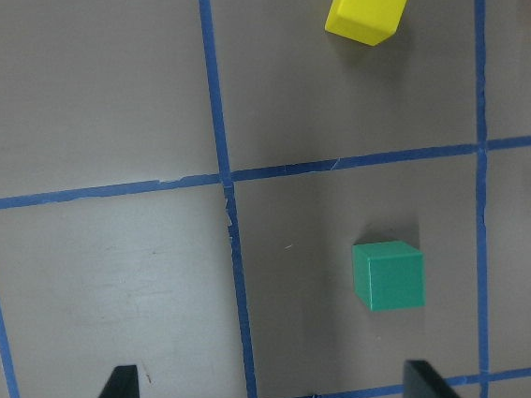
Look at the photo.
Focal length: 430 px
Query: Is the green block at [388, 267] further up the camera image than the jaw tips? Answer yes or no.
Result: yes
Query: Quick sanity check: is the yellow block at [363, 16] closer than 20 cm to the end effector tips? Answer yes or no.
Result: no
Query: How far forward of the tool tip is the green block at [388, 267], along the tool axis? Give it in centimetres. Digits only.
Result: 21.7
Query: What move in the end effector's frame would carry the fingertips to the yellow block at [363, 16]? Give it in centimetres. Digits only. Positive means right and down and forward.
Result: (+8.8, -19.3, +20.4)
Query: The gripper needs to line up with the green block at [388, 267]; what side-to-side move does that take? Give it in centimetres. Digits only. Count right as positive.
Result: +11.9
